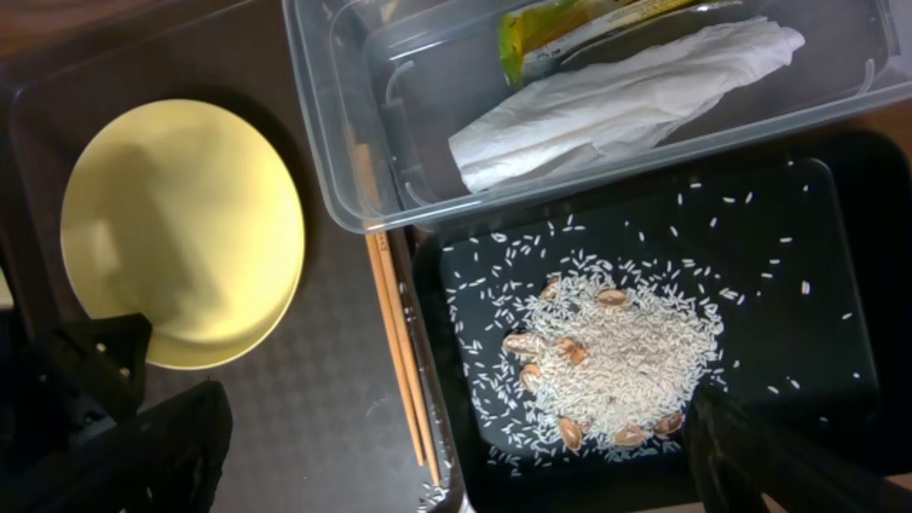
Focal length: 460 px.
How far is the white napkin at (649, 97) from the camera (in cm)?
25.2
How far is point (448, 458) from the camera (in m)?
0.318
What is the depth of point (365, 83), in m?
0.288
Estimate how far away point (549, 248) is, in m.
0.302
